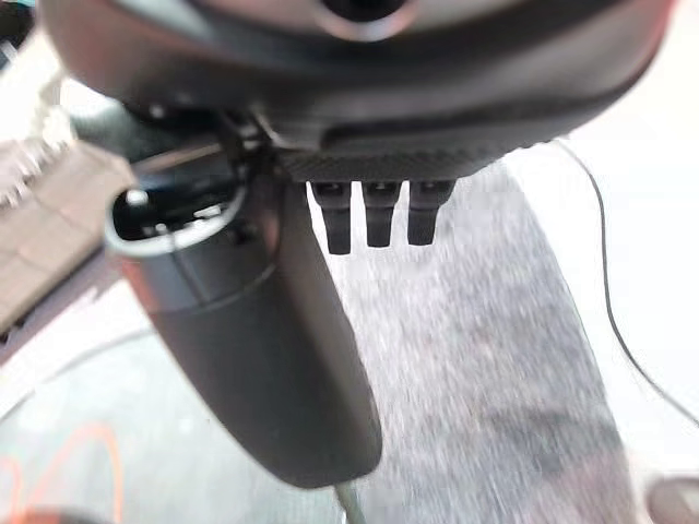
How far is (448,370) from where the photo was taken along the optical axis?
40.9 centimetres

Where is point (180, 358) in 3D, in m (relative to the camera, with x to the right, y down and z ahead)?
(-0.036, 0.019, 0.071)

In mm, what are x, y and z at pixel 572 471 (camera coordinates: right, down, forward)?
(211, 187, 307)

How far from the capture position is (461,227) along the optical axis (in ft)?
1.634

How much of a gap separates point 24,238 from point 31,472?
95.2cm

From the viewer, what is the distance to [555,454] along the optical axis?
31.9cm

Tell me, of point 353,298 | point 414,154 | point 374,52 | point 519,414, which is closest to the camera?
point 374,52

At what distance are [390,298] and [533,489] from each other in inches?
11.03

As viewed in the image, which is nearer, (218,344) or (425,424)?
(218,344)

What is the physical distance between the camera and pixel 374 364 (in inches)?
18.49

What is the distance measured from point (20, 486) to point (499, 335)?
0.480 metres

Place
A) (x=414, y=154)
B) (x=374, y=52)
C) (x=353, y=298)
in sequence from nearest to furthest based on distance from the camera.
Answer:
1. (x=374, y=52)
2. (x=414, y=154)
3. (x=353, y=298)

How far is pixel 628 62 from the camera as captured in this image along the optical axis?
0.050 m

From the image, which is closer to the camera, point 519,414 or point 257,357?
point 257,357

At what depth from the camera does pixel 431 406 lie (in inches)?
15.72

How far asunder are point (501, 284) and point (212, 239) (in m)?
0.431

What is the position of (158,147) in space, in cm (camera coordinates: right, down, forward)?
(-3.3, -2.1, 5.6)

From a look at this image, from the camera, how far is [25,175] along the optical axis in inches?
32.46

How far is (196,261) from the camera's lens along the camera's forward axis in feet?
0.189

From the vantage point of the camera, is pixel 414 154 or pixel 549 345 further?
pixel 549 345

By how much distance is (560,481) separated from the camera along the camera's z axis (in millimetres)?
308

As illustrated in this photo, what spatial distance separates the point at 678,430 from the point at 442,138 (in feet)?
1.287

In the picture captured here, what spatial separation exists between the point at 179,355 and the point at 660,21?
10.1cm
